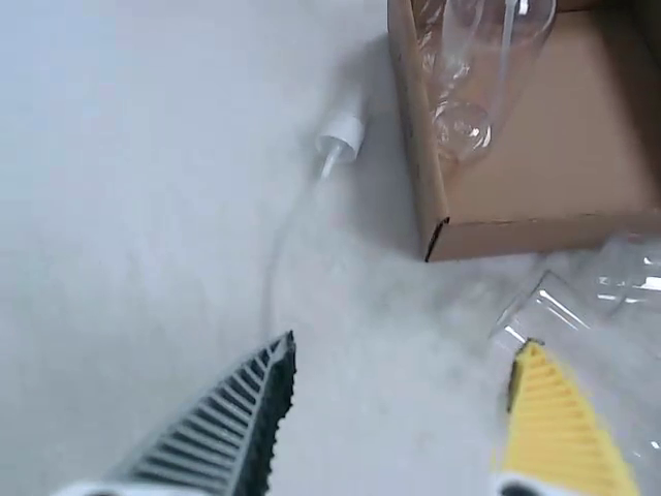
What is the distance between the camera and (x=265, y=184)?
244mm

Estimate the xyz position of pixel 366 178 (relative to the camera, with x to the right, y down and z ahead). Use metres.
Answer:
(0.017, -0.037, 0.240)

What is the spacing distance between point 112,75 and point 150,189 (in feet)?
0.27

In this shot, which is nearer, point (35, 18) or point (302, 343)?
point (302, 343)

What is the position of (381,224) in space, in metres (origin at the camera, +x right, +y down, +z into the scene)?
(0.024, -0.012, 0.231)

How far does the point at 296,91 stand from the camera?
26.0cm

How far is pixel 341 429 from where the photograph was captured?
8.10 inches

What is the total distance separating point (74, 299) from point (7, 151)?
4.06 inches

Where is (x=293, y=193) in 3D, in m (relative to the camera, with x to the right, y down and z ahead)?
(-0.020, -0.029, 0.241)

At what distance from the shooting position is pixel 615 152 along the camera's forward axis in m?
0.24

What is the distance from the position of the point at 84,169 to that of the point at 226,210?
0.09 metres

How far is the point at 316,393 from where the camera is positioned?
211 millimetres

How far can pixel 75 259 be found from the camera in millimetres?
242

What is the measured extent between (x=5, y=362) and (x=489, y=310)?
0.23 meters

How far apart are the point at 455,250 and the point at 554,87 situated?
118 mm

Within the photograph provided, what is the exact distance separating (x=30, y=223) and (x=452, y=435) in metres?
0.24

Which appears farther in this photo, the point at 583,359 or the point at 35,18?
the point at 35,18

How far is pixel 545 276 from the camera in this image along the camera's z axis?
0.22m

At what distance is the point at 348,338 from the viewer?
217 mm

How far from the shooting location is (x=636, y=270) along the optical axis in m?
0.22
